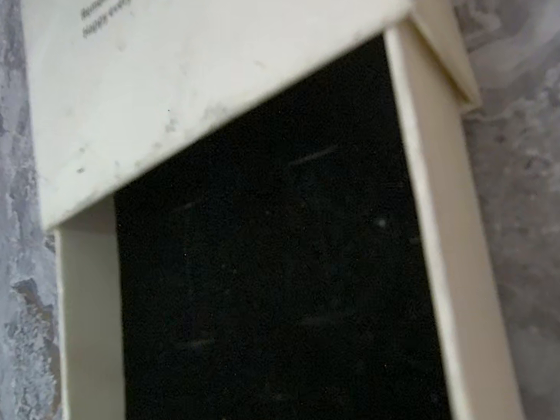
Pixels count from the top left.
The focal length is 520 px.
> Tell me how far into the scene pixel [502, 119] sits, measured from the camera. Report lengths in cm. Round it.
9 cm or so.
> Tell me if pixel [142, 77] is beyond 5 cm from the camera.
Yes.
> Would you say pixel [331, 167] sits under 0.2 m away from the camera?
Yes.
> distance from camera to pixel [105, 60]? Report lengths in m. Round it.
It's about 0.10 m away.
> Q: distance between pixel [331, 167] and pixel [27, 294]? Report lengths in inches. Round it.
Straight line: 5 in.
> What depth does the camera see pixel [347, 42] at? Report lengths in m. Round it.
The camera is 0.07 m from pixel [347, 42].
